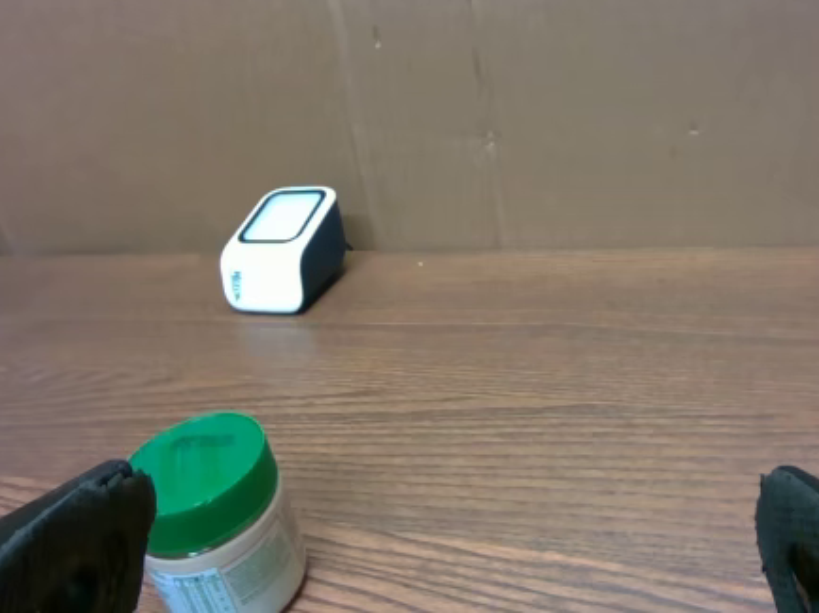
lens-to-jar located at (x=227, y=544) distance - 0.26 m
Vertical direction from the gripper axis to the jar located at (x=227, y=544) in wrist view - down
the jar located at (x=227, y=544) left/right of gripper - left
